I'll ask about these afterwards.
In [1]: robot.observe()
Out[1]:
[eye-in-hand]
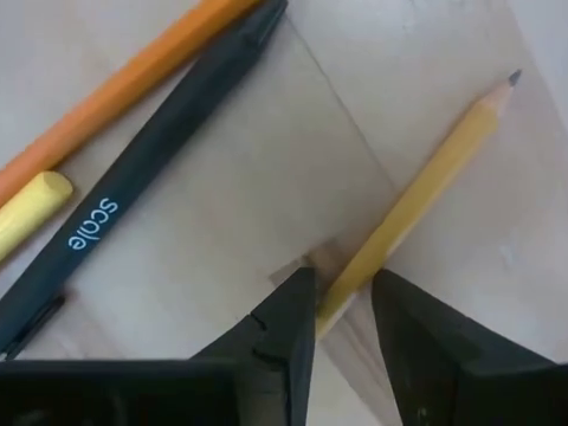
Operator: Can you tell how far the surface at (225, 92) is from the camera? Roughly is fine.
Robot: 10 centimeters
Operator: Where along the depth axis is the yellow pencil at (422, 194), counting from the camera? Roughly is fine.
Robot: 10 centimeters
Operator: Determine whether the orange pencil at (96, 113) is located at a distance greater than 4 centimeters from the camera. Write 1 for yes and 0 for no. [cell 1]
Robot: 1
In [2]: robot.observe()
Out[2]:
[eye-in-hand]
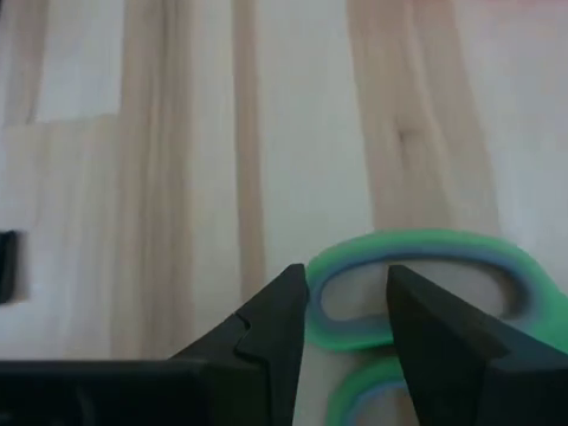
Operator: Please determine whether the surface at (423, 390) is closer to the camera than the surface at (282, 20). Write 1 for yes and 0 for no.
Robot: 1
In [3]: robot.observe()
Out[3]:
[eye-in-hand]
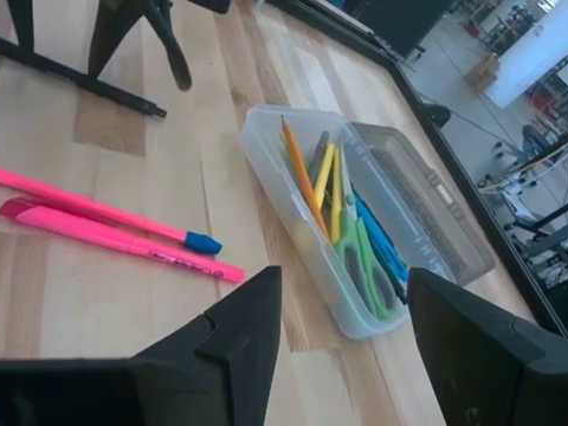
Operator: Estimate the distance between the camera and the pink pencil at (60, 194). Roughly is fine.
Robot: 23 centimeters
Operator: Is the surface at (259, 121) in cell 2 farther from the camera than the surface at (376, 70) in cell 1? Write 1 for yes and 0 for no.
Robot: 1
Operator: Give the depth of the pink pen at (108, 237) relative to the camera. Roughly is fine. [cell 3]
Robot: 22 centimeters
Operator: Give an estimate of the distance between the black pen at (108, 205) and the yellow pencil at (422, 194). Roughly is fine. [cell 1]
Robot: 8 centimeters
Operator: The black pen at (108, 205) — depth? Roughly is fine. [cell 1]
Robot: 10 centimeters
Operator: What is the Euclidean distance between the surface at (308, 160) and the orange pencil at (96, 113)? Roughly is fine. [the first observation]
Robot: 6 centimeters
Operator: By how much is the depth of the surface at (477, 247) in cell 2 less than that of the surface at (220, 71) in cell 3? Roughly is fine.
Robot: 30 centimeters
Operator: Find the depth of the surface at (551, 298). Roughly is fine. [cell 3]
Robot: 239 centimeters
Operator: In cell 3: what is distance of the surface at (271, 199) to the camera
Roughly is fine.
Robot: 33 centimeters
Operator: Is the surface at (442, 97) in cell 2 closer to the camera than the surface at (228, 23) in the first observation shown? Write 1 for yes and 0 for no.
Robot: 0
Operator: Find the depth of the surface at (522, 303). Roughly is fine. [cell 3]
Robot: 49 centimeters
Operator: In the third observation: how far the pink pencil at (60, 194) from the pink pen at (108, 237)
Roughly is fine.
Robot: 4 centimeters
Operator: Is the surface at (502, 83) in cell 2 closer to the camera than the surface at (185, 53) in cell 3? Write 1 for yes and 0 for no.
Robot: 1
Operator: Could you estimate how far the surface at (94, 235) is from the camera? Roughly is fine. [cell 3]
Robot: 22 centimeters
